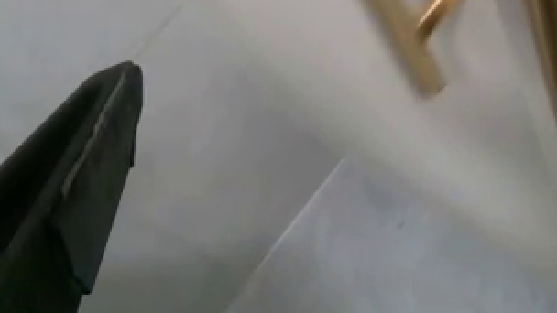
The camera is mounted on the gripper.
From the viewpoint of this photo, the spot at <145, 183> is 65.7cm away.
Measured from the camera, the spot at <244, 264> is 80.0cm away.
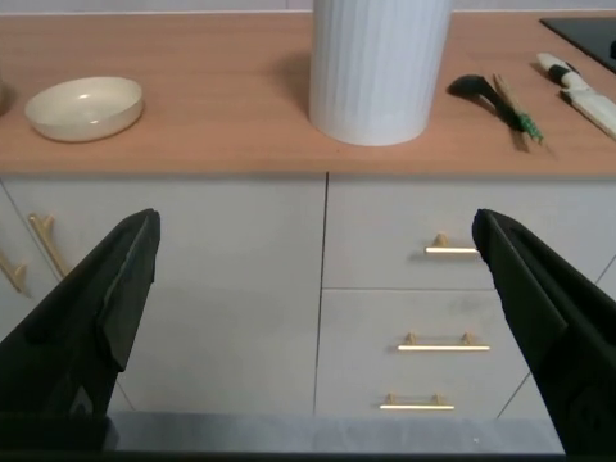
From the viewpoint of this photo, the spot at <439, 435> is 97.3cm away.
Measured from the camera, the spot at <596, 232> is 55.4cm away.
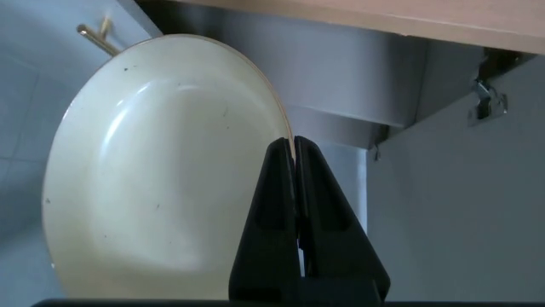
From the viewpoint of this photo, the spot at <335, 79> is 56.1cm away.
Measured from the camera, the spot at <214, 50> is 15.3cm away.
